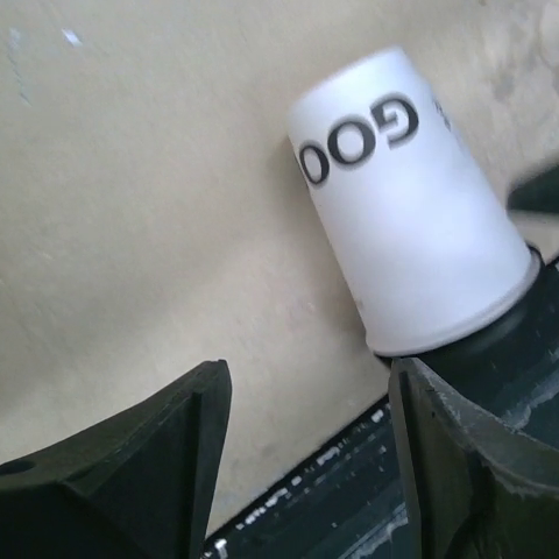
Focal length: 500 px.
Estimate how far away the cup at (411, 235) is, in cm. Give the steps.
True size: about 11.5 cm
Edges: (316, 85), (473, 332)
Size in pixels = sqrt((473 - 316)^2 + (332 - 85)^2) = 293 px
Depth = focal length * true size / size in pixels = 500 * 11.5 / 293 = 19.6 cm
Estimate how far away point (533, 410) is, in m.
0.315
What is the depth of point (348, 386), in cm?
28.0
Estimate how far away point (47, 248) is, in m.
0.222
